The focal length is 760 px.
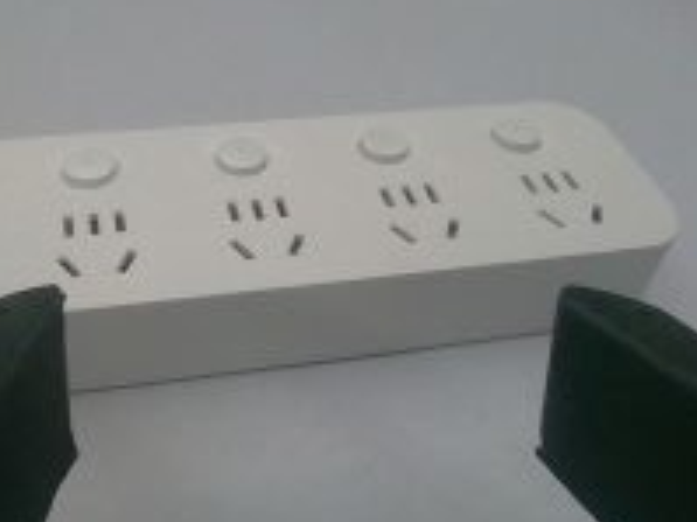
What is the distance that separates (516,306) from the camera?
20.8cm

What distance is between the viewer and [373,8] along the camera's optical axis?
0.350 metres

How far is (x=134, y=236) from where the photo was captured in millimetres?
178

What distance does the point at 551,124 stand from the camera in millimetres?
244

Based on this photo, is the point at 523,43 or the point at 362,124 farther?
the point at 523,43

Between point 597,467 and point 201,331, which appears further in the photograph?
point 201,331

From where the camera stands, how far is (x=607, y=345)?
92 mm

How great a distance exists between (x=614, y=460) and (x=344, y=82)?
9.13 inches

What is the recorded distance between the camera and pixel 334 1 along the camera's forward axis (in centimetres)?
34.8

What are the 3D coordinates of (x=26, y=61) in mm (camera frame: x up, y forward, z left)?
(77, 280, 124)

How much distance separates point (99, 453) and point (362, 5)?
0.814 ft

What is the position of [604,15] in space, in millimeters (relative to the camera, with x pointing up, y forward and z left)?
(113, 379, -115)

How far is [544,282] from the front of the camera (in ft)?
0.675

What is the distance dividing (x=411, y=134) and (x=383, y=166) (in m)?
0.019

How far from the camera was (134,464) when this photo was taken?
171mm

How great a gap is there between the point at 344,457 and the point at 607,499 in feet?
0.323

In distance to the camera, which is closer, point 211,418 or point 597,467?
point 597,467

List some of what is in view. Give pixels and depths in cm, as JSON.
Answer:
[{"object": "power strip", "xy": [288, 243], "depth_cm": 18.5}]
